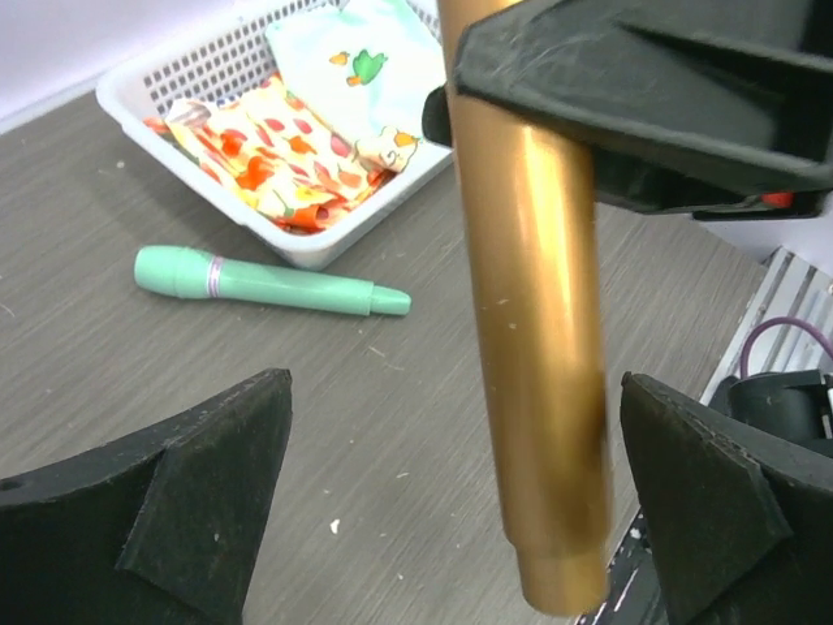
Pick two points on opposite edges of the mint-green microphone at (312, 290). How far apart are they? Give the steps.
Actual span: about 23.3 cm
Endpoints: (134, 265), (410, 305)
Span in the image = sqrt((410 - 134)^2 + (305 - 265)^2) = 279 px
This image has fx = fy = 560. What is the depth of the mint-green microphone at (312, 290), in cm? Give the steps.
Distance from the camera = focal length * actual span / span in the image = 560 * 23.3 / 279 = 46.8 cm
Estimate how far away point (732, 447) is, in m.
0.09
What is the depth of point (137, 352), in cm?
46.9
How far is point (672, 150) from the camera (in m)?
0.12
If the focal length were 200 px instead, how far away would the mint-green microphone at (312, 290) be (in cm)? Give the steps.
Distance from the camera = focal length * actual span / span in the image = 200 * 23.3 / 279 = 16.7 cm
